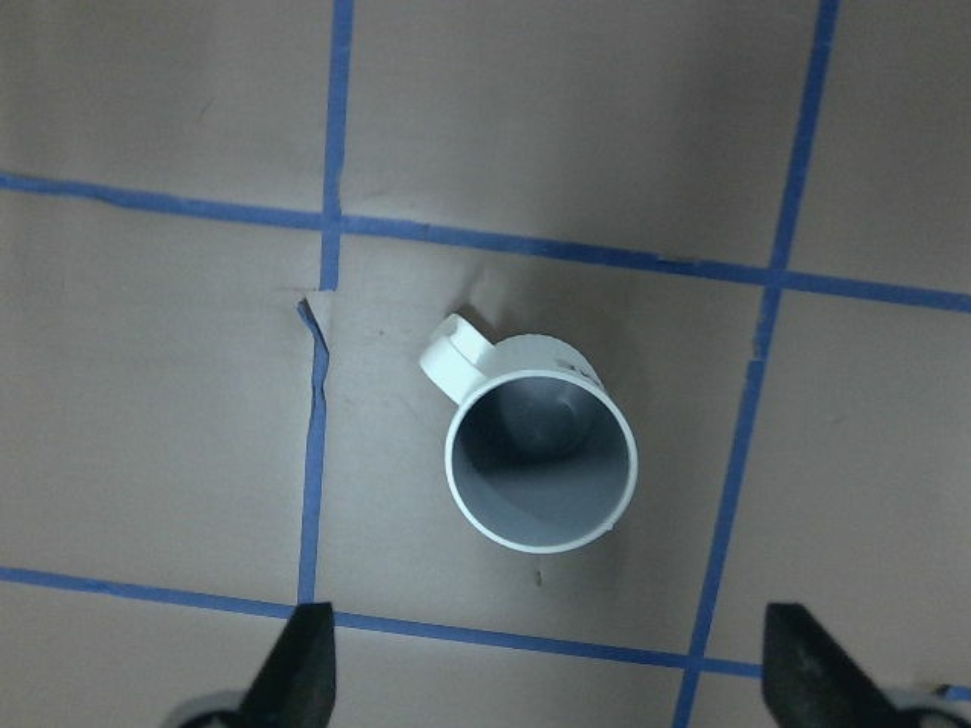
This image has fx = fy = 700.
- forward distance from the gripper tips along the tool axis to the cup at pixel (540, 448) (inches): 9.4
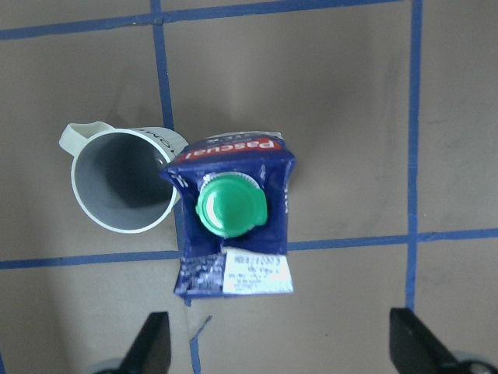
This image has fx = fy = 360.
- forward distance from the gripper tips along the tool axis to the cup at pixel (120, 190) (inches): 7.3
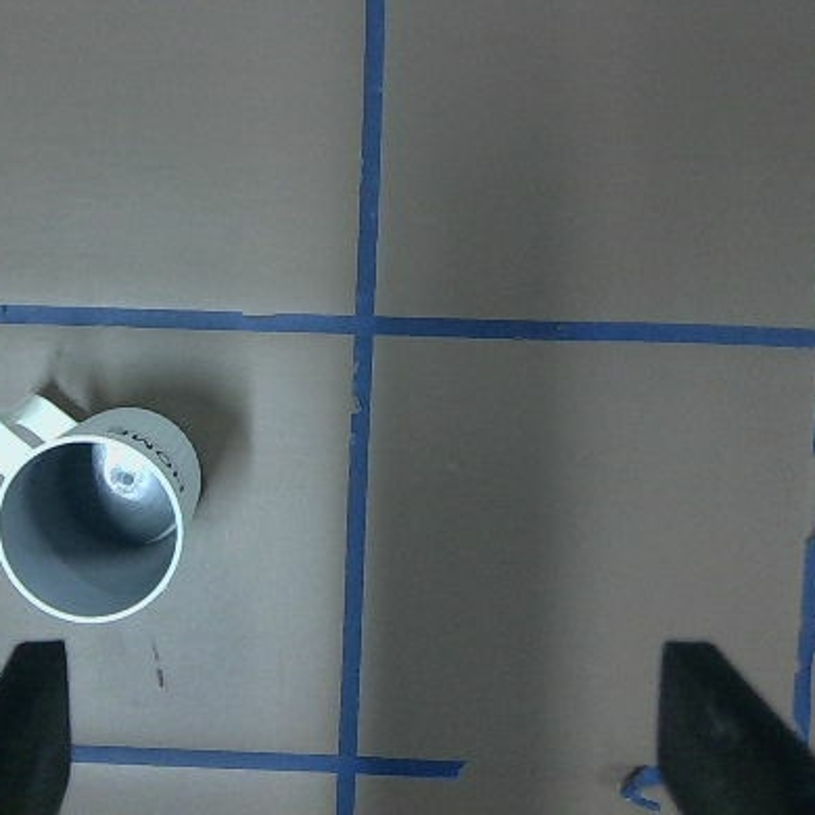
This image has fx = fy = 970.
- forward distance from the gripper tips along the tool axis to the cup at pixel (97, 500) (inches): 13.8
